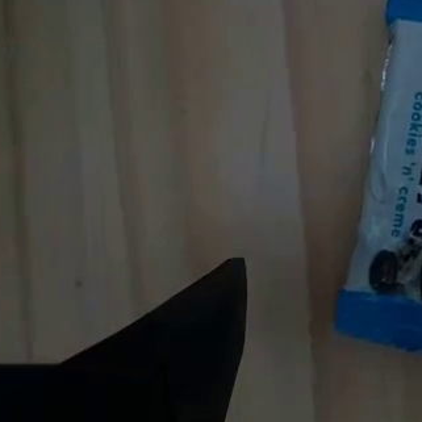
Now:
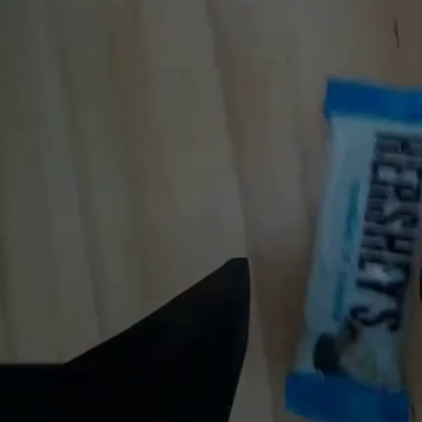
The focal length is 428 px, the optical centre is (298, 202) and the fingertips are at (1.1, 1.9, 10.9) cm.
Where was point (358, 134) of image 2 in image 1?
out of view
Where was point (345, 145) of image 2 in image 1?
[409, 51]
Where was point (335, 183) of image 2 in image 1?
[398, 92]
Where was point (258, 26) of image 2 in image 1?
out of view
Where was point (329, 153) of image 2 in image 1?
[392, 59]
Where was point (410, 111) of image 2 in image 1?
out of view
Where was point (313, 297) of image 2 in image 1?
[371, 212]
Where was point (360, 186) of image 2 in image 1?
out of view
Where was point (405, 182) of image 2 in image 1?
out of view
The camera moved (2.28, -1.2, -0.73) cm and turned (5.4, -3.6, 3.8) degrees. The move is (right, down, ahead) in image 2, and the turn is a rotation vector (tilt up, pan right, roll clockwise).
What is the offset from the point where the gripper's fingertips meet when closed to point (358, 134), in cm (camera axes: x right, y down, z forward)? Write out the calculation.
Match in image 1: out of view, so can't triangulate
Depth by eye ≈ 11.7 cm
Right of the camera = (x - centre x) · depth / focal length = (358 - 298) · 11.7 / 428 = 1.6 cm
Down from the camera = (y - centre y) · depth / focal length = (134 - 202) · 11.7 / 428 = -1.9 cm
From the fingertips = (right, down, depth) - fingertips = (1.6, -1.9, 11.7) - (1.1, 1.9, 10.9) = (0.5, -3.8, 0.8) cm
Would closing now pinch that exact spot? no
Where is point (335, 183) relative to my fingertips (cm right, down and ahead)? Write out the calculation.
Match in image 1: (398, 92)
Lens distortion: small
With the camera's turn undone = (398, 92) rotated by (-5.4, 3.6, -3.8) degrees = (418, 125)
Shift in x = 418 - 335 = 83 px
Pixels from centre = 418 - 298 = 120 px
Depth = (focal length · move right - pixels from centre · move ahead) / shift = (428 · 2.28 - 120 · (-0.73)) / 83 = (975.84 - (-87.6)) / 83 = 1063.44 / 83 = 12.8 cm
Right of the camera = (x - centre x) · depth / focal length = (335 - 298) · 12.8 / 428 = 1.1 cm
Down from the camera = (y - centre y) · depth / focal length = (183 - 202) · 12.8 / 428 = -0.6 cm
From the fingertips = (right, down, depth) - fingertips = (1.1, -0.6, 12.8) - (1.1, 1.9, 10.9) = (0.0, -2.5, 1.9) cm
Would closing now pinch that exact spot? no
